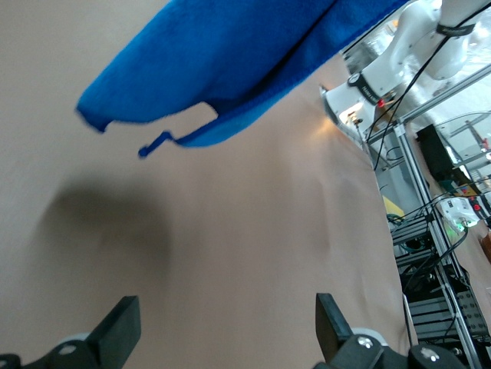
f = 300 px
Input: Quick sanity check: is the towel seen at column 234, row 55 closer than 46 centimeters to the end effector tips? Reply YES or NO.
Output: YES
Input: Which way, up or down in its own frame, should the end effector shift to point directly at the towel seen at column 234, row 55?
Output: up
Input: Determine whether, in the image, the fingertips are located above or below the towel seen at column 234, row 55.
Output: below
